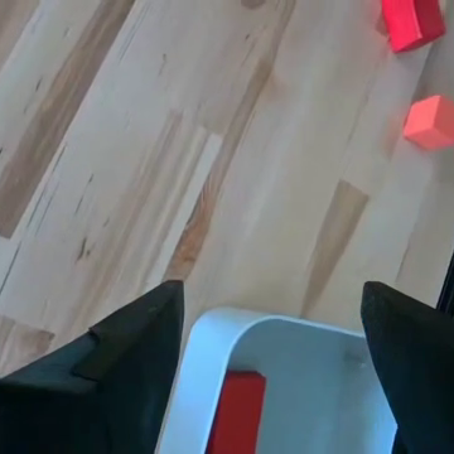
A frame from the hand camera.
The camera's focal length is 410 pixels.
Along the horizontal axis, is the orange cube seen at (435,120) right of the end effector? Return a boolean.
true
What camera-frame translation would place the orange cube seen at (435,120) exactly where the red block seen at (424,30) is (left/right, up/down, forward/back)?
left: 0.009 m, up: 0.068 m, back: 0.002 m
